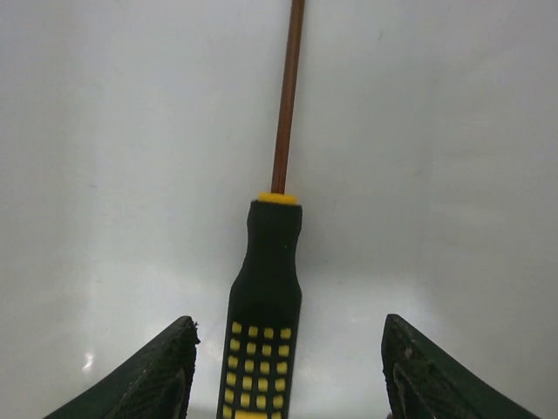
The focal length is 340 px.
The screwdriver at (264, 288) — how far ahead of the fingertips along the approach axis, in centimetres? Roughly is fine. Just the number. 2
